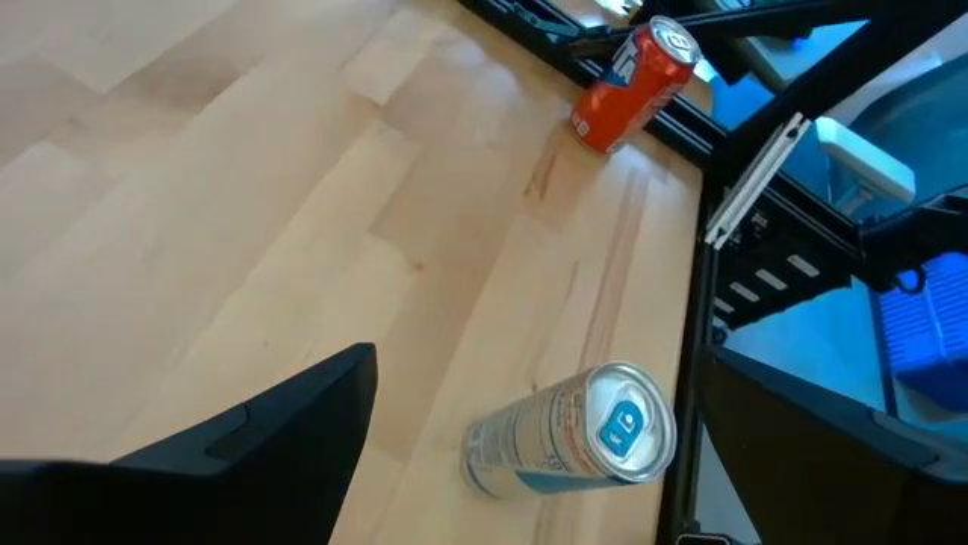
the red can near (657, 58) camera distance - 40.4 centimeters
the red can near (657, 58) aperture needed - 5.8 centimeters
